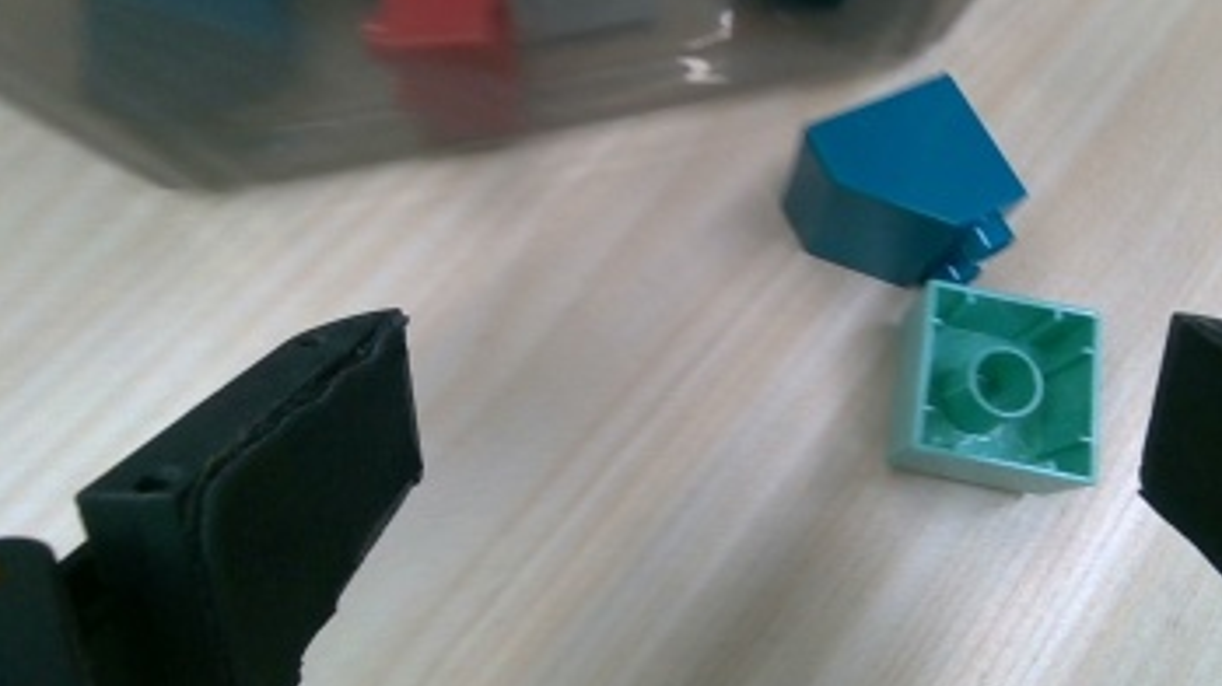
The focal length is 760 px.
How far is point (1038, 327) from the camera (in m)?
0.139
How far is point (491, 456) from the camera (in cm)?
14.7
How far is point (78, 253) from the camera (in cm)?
15.8
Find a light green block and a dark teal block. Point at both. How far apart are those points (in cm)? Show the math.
Light green block: at (999, 390), depth: about 13.9 cm
Dark teal block: at (898, 183), depth: about 13.7 cm
Offset across the image: about 4.2 cm
Depth offset = 13.9 - 13.7 = 0.2 cm
Distance = sqrt(offset across the image^2 + depth offset^2) = sqrt(4.2^2 + 0.2^2) = 4.2 cm
